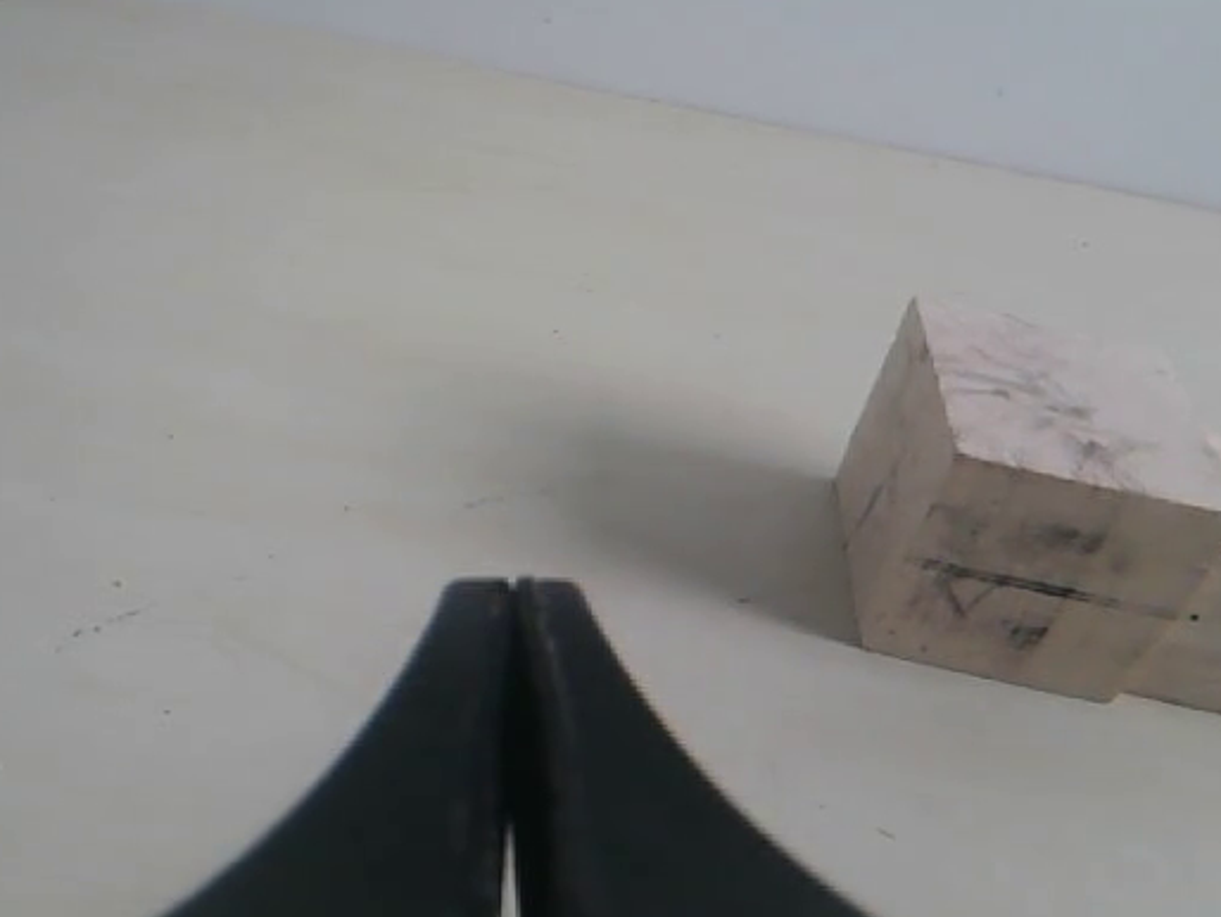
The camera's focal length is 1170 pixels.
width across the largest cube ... 10.8 centimetres
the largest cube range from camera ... 30.4 centimetres
